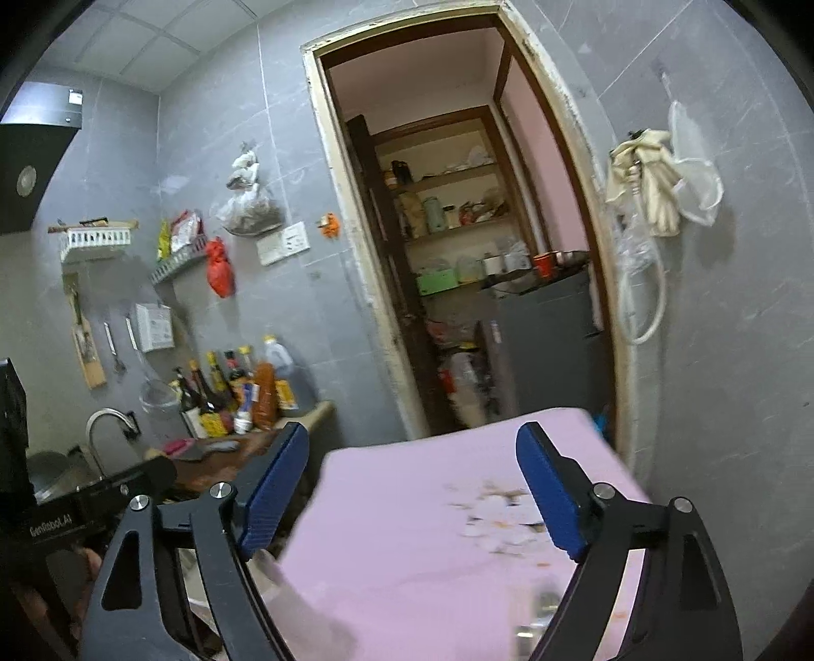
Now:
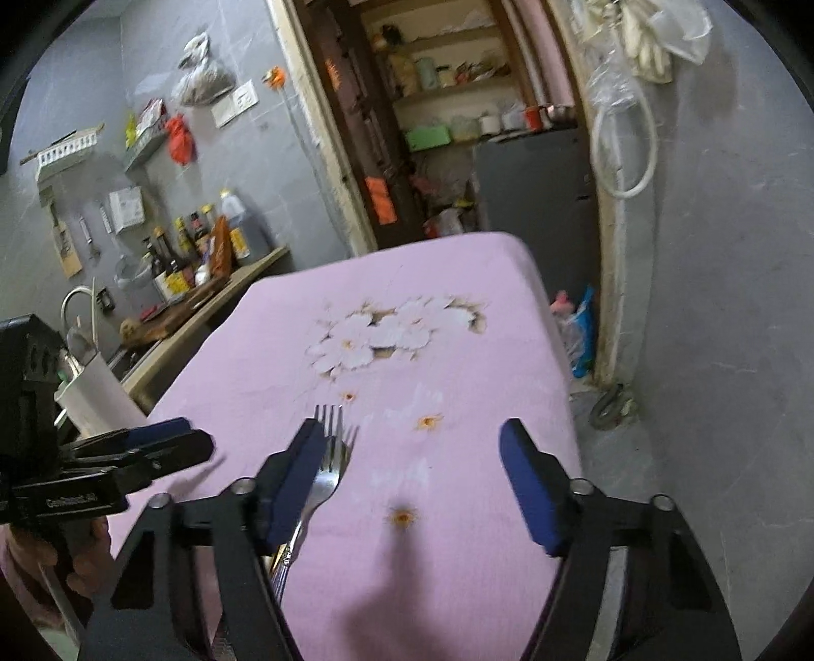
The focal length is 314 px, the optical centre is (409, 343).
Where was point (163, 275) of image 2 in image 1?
[196, 411]
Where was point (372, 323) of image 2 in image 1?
[510, 504]
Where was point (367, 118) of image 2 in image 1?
[386, 263]
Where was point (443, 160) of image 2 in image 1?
[449, 302]
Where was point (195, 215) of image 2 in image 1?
[230, 353]
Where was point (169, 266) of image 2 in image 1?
[205, 405]
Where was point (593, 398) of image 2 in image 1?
hidden
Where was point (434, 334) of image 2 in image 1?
hidden
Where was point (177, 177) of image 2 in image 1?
[211, 306]
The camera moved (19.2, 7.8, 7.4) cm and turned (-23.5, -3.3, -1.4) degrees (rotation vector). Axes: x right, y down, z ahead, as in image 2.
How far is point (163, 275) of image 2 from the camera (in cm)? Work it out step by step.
In image 1: (196, 411)
Lens distortion: too large to triangulate
Estimated depth ≈ 77.7 cm
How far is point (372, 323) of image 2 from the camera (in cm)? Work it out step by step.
In image 1: (510, 504)
Lens distortion: too large to triangulate
Estimated depth ≈ 33.2 cm
